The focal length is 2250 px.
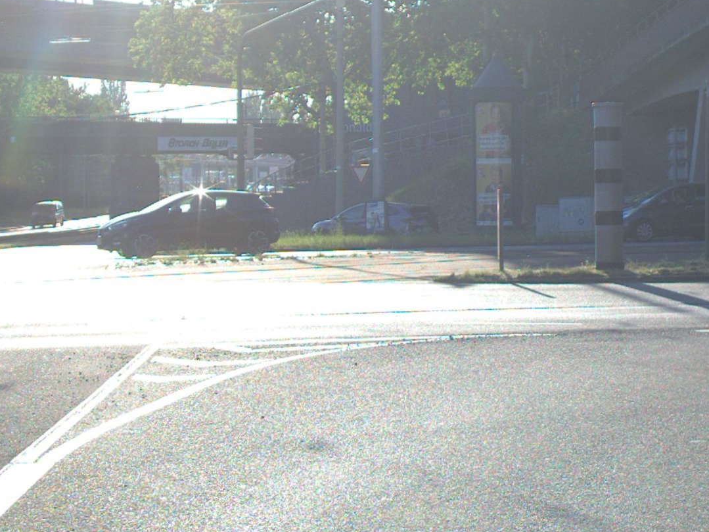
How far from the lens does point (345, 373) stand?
58.2ft

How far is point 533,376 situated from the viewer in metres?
17.4

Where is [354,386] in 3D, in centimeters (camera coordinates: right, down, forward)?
(0, 89, 1670)

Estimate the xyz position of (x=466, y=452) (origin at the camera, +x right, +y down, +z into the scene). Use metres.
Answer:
(0.63, 1.04, 12.71)

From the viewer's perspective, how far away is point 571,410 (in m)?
15.0

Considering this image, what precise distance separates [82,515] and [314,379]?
22.7 ft

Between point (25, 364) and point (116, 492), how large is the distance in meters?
7.95

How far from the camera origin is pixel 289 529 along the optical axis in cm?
996

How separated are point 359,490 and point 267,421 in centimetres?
317

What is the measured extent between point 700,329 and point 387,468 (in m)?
11.2

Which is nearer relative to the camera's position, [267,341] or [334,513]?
[334,513]

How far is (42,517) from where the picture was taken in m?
10.2

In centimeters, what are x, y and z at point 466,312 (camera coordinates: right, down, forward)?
(126, 51, 2534)

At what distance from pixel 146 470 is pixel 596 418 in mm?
3789

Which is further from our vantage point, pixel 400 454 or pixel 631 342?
pixel 631 342

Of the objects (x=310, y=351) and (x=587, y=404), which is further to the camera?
(x=310, y=351)

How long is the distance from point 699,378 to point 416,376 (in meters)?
2.21

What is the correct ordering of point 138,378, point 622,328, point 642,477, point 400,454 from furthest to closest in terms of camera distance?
point 622,328 → point 138,378 → point 400,454 → point 642,477

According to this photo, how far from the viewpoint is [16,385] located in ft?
56.1

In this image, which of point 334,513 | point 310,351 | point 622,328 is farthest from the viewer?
point 622,328

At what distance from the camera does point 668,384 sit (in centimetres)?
1697

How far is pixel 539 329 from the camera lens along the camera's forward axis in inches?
894

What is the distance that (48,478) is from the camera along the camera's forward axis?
1147 cm
